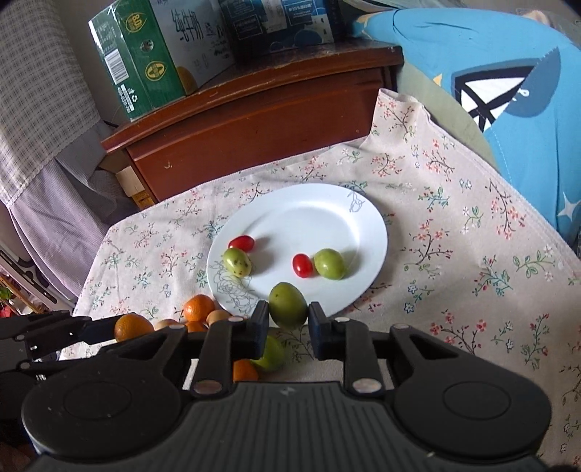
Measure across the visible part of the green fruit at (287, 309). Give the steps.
Actual size ≈ 2.6 cm
Opposite edges: (285, 282), (290, 329)
Size in the image = sqrt((290 - 285)^2 + (329 - 282)^2) = 47 px
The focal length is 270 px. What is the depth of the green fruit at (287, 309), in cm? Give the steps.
Distance from the camera = focal length * actual size / size in the image = 270 * 2.6 / 47 = 14.9 cm
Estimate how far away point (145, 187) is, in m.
0.453
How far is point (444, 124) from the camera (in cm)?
25.3
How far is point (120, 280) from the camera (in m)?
0.364
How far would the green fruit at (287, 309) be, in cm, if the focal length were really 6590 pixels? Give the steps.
Distance from the camera = focal length * actual size / size in the image = 6590 * 2.6 / 47 = 364.6 cm
